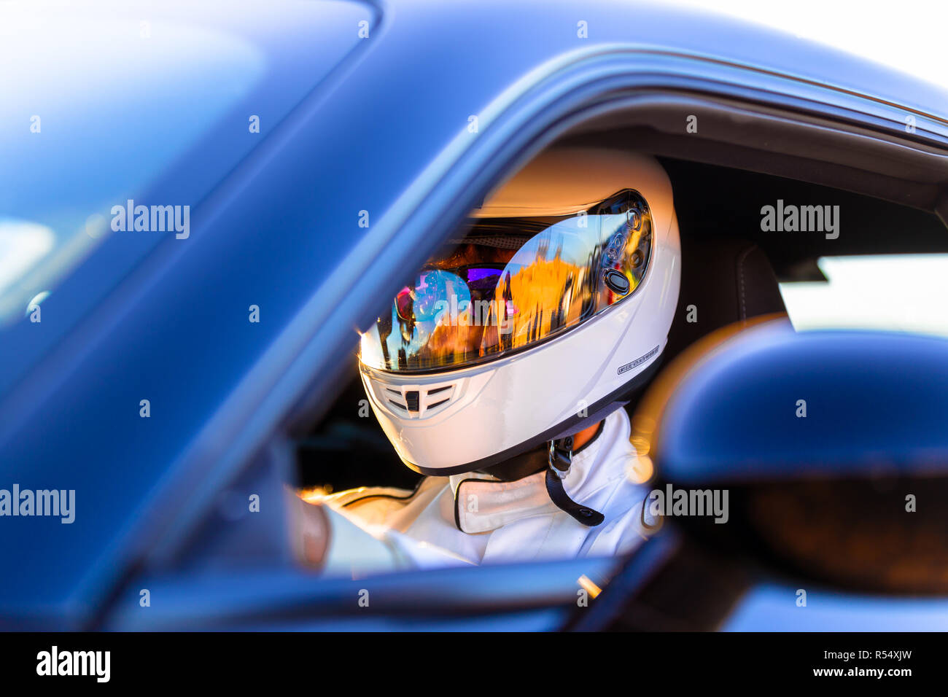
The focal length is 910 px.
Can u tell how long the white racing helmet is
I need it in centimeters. 33.9
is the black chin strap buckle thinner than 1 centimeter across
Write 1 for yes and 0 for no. 0
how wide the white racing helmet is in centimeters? 20.8
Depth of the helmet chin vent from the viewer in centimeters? 80.7
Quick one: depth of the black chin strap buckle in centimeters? 81.8
